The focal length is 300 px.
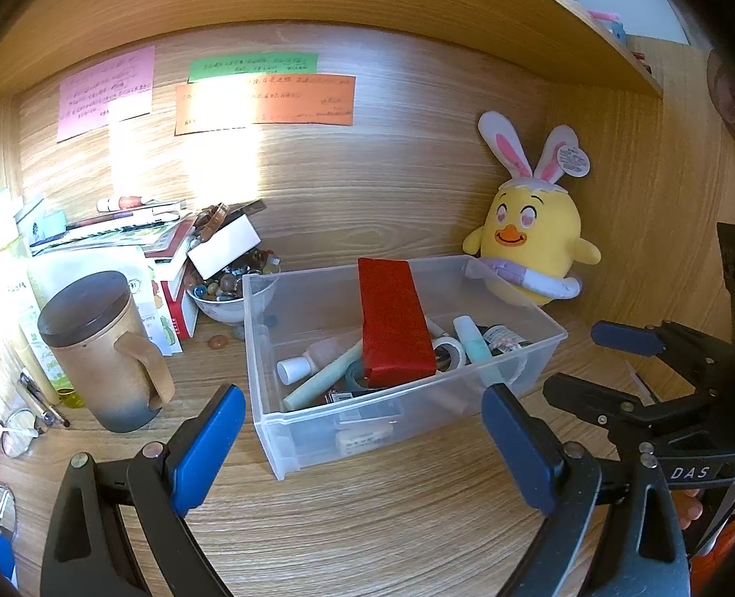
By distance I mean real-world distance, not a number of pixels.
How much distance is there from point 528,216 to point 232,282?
349mm

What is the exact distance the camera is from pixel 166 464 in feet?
0.20

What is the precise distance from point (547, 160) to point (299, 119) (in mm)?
339

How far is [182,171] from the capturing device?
0.28 m

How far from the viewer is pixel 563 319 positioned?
379mm

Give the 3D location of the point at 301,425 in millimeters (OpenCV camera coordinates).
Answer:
(-36, 68, 150)

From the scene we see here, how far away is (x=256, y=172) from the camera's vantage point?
0.31m

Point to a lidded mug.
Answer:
(104,349)

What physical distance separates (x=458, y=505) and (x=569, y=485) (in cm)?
15.7

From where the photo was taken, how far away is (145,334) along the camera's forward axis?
0.20 metres

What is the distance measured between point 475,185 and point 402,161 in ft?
0.42

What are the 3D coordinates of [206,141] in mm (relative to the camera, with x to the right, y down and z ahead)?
(-180, -178, 272)

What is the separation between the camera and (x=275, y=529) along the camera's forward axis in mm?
147

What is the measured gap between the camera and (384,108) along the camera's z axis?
31.8 centimetres

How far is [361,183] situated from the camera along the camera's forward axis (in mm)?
363

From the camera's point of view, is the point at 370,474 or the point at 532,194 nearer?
the point at 370,474

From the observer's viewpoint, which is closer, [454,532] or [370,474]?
[454,532]

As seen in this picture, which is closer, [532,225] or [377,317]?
[377,317]
